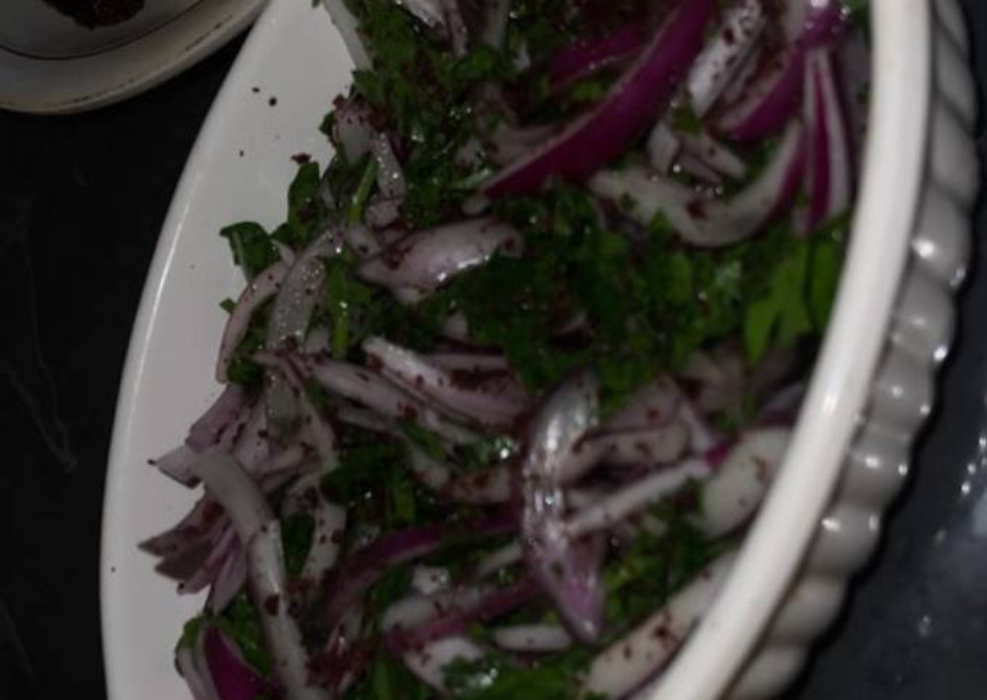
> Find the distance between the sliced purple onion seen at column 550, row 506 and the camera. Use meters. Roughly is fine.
It's roughly 0.45 m from the lens.
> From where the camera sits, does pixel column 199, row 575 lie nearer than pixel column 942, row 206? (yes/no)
no
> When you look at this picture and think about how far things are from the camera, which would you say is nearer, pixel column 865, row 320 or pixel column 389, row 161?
Pixel column 865, row 320 sits closer.
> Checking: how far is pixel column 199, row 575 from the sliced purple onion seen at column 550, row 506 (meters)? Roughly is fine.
Around 0.12 m.
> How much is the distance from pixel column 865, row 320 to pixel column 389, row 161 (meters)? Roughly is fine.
It comes to 0.15 m.
